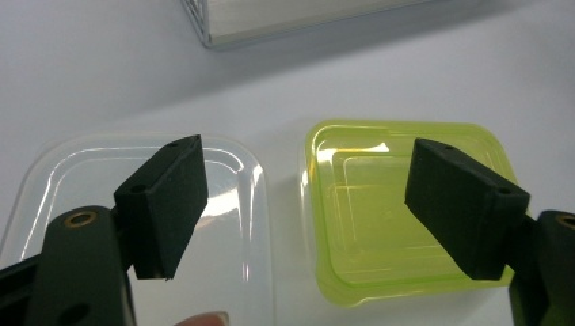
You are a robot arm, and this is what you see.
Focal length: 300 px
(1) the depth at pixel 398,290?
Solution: I'd estimate 0.194m.
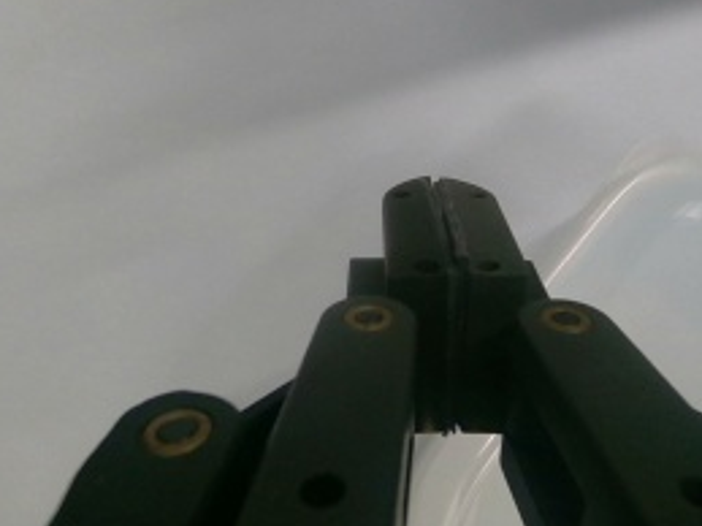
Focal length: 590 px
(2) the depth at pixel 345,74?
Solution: I'd estimate 0.192m.
